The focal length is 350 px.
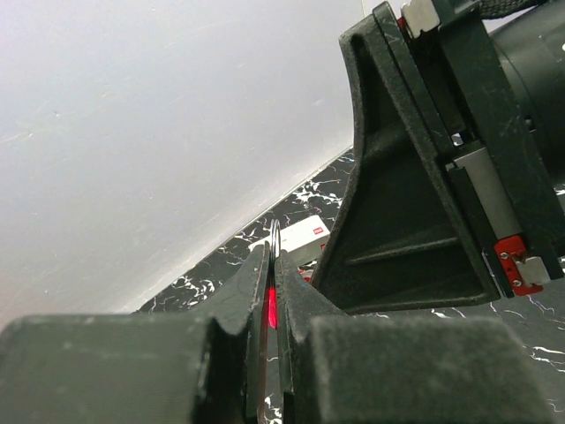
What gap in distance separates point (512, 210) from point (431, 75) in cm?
4.7

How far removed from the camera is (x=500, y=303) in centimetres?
33.4

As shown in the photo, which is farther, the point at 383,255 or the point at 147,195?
the point at 147,195

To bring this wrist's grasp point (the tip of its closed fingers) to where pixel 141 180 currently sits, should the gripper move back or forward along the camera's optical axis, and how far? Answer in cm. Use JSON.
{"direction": "forward", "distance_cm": 38.0}

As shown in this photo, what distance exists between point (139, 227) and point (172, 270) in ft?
0.296

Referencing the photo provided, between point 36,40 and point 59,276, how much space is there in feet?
1.026

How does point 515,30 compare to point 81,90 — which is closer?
point 515,30

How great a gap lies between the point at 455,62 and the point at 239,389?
93 mm

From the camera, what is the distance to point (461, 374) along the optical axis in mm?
30

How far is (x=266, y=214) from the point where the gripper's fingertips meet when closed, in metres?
0.480

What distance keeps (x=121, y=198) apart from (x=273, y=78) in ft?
1.088

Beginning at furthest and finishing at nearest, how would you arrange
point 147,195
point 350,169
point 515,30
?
1. point 350,169
2. point 147,195
3. point 515,30

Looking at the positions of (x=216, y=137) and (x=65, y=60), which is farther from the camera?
(x=216, y=137)

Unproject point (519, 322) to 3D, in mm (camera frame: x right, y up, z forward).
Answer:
(223, -99, 313)

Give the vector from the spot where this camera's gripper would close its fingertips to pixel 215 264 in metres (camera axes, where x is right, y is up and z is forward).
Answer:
(-0.095, -0.062, 0.406)

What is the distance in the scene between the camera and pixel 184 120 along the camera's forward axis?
1.793 ft

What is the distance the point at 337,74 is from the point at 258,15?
0.203 m

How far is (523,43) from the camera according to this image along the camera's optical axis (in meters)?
0.098

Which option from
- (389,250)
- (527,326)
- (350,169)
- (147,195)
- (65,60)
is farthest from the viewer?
(350,169)

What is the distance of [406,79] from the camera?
10.2cm

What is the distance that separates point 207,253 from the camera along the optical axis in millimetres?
592

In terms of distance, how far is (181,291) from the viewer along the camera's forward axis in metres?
0.530

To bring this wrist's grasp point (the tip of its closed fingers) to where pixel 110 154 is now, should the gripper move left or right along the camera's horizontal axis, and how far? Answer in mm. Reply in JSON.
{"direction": "left", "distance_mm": 237}

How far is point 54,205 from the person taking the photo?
0.470m

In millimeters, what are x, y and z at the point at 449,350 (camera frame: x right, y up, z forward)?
(16, -13, 32)

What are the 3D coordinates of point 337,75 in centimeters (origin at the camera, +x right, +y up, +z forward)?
(12.5, 28.0, 69.7)

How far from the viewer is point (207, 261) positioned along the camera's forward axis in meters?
0.571
